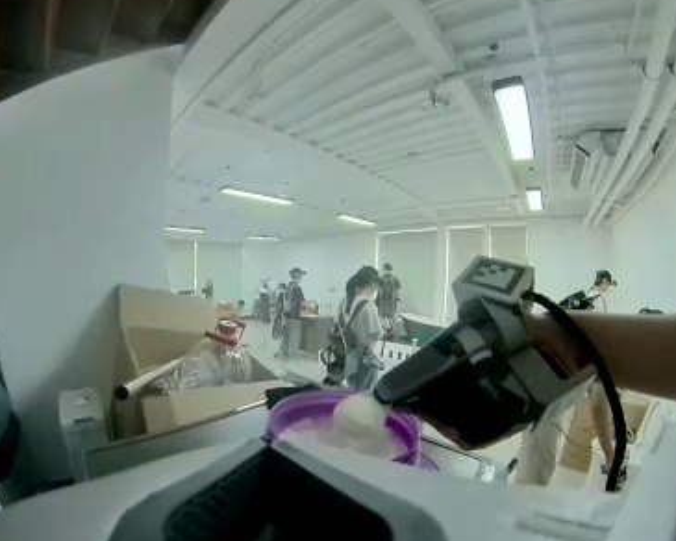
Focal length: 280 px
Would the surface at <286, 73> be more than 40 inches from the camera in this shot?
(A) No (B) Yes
(B) Yes
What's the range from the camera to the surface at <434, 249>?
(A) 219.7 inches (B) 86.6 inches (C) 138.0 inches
(A) 219.7 inches
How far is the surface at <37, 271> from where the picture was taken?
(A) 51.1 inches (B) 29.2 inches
(B) 29.2 inches
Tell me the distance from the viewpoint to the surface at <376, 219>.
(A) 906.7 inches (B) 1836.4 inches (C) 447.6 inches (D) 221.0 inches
(D) 221.0 inches
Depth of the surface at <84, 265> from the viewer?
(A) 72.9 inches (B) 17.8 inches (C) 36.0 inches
(C) 36.0 inches
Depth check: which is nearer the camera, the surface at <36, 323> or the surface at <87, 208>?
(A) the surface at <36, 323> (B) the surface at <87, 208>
(A) the surface at <36, 323>
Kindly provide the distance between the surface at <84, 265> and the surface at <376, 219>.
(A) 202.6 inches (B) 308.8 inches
(A) 202.6 inches
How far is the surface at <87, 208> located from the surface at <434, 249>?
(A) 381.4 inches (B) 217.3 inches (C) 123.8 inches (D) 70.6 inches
(B) 217.3 inches
